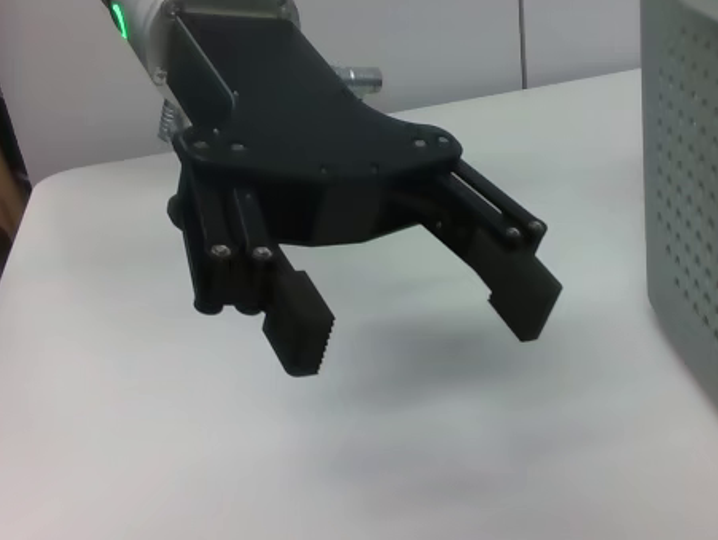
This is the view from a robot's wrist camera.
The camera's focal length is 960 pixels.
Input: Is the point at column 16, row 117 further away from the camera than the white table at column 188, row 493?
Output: yes
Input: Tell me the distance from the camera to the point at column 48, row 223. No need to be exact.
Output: 24 in
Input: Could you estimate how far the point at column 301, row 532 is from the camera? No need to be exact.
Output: 13 in
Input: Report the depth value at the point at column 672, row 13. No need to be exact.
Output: 13 in
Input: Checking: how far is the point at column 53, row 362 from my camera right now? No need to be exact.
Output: 18 in
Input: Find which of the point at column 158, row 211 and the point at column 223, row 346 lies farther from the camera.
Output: the point at column 158, row 211
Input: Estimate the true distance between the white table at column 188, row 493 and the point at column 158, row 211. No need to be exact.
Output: 11 in
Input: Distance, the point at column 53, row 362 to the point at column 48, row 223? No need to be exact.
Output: 7 in
